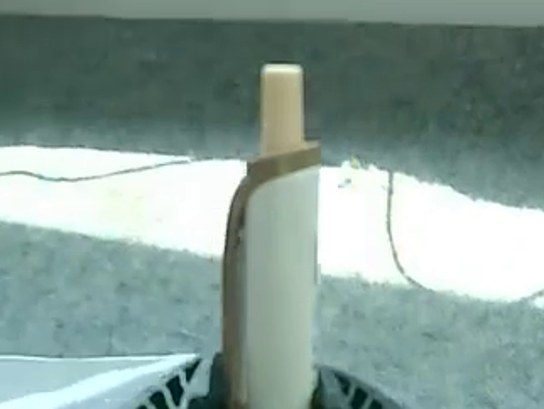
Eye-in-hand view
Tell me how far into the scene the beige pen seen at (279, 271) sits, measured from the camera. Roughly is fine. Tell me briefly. Its depth is about 11cm.
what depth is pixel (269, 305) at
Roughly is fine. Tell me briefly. Its depth is about 11cm.
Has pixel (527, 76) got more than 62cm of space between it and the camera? no
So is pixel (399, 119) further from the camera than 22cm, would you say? yes
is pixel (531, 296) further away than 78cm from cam no
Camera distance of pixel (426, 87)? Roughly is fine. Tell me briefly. Looks like 44cm.
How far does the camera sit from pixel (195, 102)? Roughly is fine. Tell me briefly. About 47cm from the camera.
